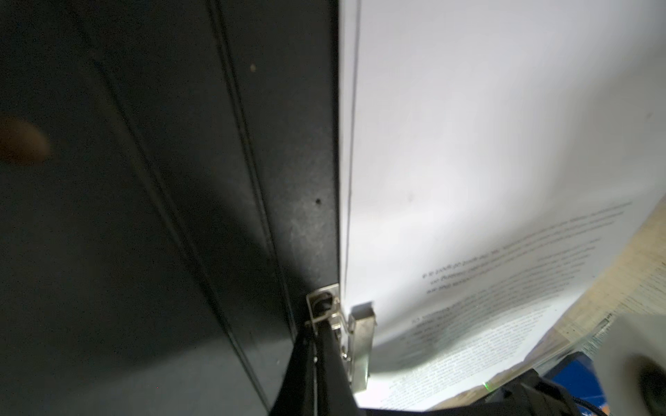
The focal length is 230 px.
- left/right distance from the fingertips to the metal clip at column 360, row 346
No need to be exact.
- Right: 2 cm
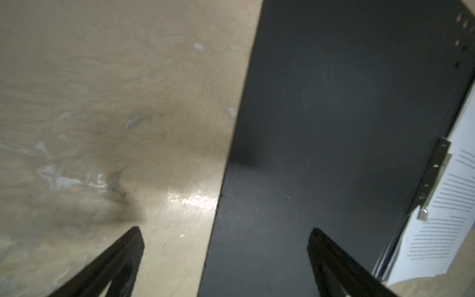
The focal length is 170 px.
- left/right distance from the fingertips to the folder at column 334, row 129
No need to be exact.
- Right: 9 cm
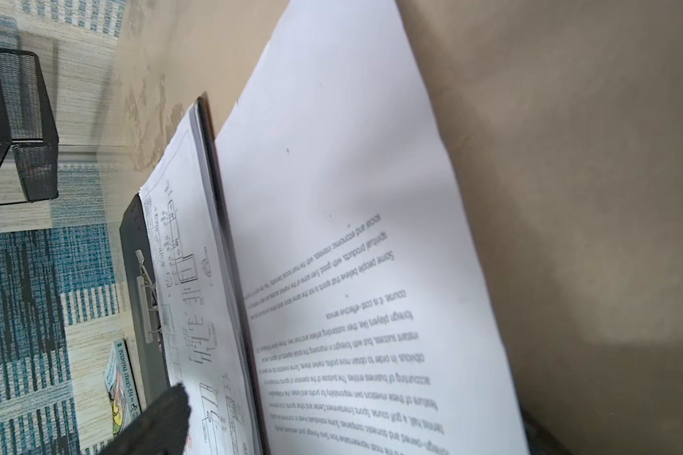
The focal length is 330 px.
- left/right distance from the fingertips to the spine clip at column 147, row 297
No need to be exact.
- Left: 23 cm
